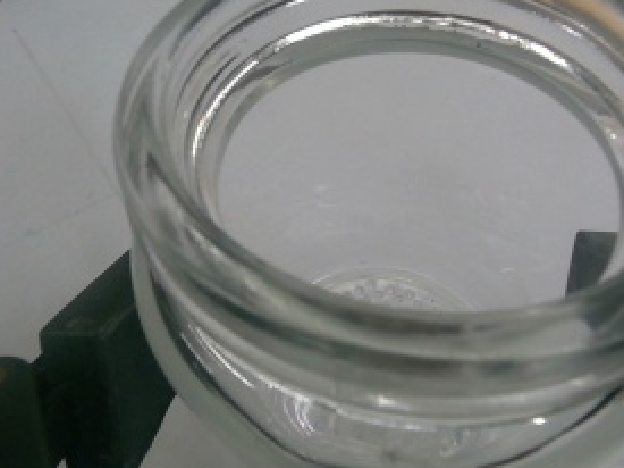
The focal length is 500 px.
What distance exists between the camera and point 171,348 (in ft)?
0.242

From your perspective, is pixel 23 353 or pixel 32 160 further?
pixel 32 160

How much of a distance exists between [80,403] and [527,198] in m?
0.215

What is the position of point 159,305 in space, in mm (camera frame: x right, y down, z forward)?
(-23, 11, 76)

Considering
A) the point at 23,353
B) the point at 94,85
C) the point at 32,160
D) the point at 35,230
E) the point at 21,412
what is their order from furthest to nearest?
1. the point at 94,85
2. the point at 32,160
3. the point at 35,230
4. the point at 23,353
5. the point at 21,412

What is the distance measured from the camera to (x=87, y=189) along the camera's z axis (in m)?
0.251

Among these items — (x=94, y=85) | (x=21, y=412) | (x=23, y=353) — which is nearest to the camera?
(x=21, y=412)

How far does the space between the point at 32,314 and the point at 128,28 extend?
0.222m

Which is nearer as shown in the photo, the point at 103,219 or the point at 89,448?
the point at 89,448

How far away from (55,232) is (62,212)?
1.3 cm

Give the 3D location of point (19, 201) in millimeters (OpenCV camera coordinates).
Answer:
(-142, -16, 249)

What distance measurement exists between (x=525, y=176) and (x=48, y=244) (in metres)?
0.228

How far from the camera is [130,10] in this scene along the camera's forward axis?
1.186 feet

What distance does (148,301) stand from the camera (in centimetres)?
7.6

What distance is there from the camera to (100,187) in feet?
0.828

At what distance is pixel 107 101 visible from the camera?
0.296 meters

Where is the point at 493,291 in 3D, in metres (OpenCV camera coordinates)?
(0.077, 0.024, 0.203)

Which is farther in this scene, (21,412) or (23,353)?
(23,353)

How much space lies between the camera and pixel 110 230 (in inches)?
9.22

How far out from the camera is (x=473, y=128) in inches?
10.03

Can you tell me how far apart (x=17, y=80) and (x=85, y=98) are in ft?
0.170

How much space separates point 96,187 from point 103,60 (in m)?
0.116

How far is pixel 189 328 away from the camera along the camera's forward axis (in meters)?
0.073
